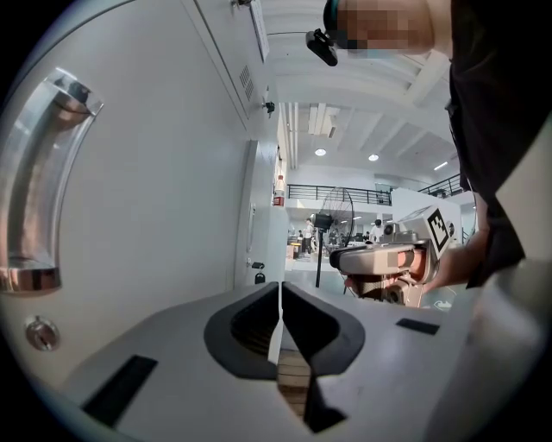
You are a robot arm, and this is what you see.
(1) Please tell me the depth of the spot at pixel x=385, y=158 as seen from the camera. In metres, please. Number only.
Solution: 4.87
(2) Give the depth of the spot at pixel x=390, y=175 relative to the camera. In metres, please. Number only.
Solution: 5.19
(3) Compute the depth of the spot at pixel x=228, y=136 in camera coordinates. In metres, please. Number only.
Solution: 0.18
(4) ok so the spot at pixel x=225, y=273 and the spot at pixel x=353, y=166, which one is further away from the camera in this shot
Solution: spot at pixel x=353, y=166
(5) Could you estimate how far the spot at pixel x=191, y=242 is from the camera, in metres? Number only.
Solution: 0.13
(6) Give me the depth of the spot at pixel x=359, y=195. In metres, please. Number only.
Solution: 5.68
